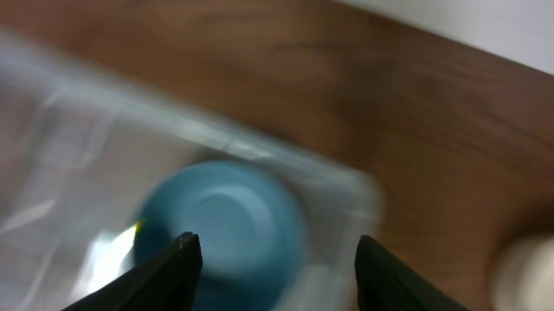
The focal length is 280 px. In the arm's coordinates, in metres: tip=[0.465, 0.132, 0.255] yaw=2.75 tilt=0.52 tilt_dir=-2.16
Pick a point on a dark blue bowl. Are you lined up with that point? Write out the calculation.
Dark blue bowl: pixel (223, 201)
Going straight down, the gripper lands at: (252, 198)
Gap right in the picture ≈ -0.035 m
Gap up in the picture ≈ -0.004 m
Picture right, in the arm's axes = (cos(yaw), sin(yaw)) = (cos(2.75), sin(2.75)) = (-0.924, 0.382)
Picture up, in the arm's axes = (-sin(yaw), cos(yaw)) = (-0.382, -0.924)
Move = gap right × picture right + gap up × picture up = -0.035 × (-0.924, 0.382) + (-0.004) × (-0.382, -0.924) = (0.034, -0.010) m
Target = tip + move = (0.465, 0.132) + (0.034, -0.010) = (0.499, 0.122) m
Length of the move = √(0.034² + (-0.010)²) = 0.035 m
Lined up (within 0.02 m)? 0.035 ≥ 0.02, so no
